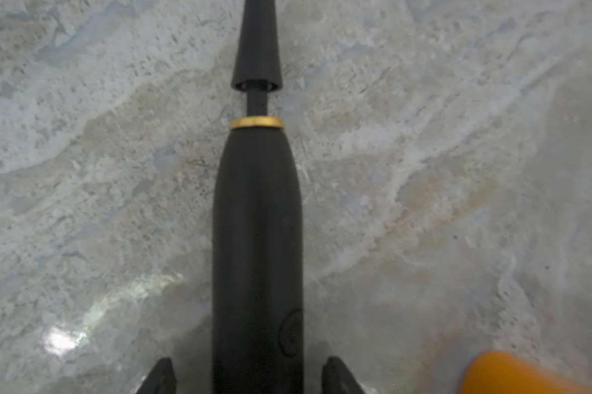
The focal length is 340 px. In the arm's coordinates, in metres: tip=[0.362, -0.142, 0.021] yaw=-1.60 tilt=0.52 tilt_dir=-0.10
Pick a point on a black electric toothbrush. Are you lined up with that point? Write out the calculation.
Black electric toothbrush: at (256, 267)
Spot straight below the gripper: (251, 370)
Gap right in the picture ≈ 0.000 m
Gap up in the picture ≈ 0.030 m
Picture right, in the arm's axes = (cos(yaw), sin(yaw)) = (cos(-1.60), sin(-1.60)) = (-0.029, -1.000)
Picture up, in the arm's axes = (-sin(yaw), cos(yaw)) = (1.000, -0.029)
Move = gap right * picture right + gap up * picture up = 0.000 * (-0.029, -1.000) + 0.030 * (1.000, -0.029) = (0.030, -0.001) m
Target = tip + move = (0.362, -0.142) + (0.030, -0.001) = (0.392, -0.143) m
Length of the move = sqrt(0.030^2 + (-0.001)^2) = 0.030 m
Lined up (within 0.02 m)? 0.030 >= 0.02, so no
